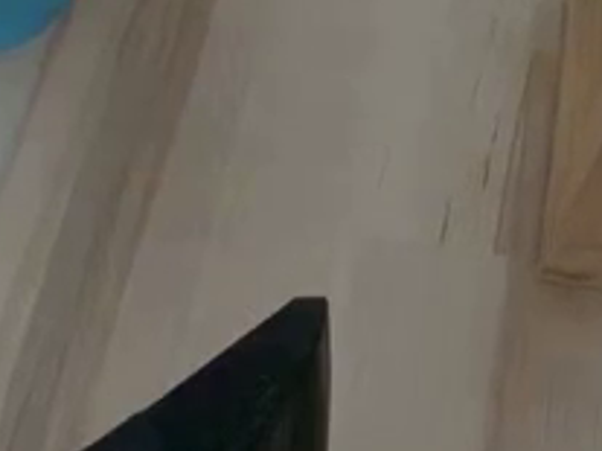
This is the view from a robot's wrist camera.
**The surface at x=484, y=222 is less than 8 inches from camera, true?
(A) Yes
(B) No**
B

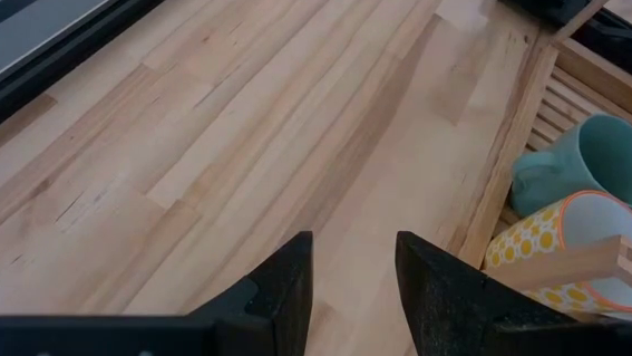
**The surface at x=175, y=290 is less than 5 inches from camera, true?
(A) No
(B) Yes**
A

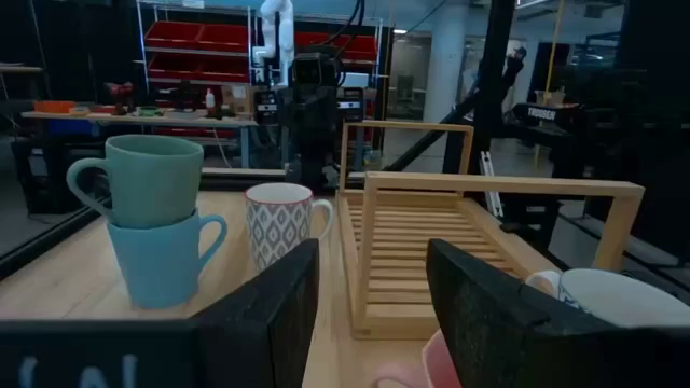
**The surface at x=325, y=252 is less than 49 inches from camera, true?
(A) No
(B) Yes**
B

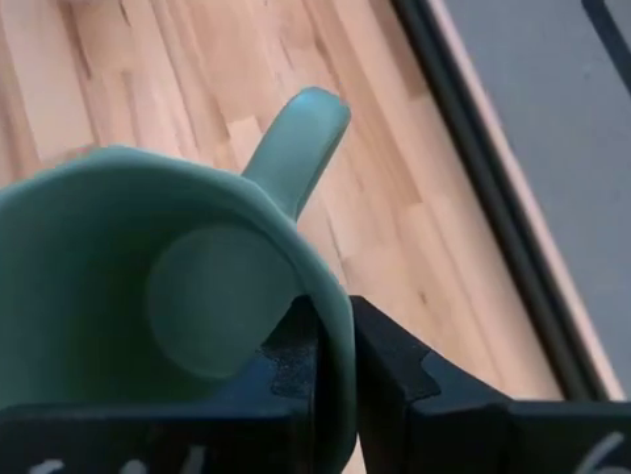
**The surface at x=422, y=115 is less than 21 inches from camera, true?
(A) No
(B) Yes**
B

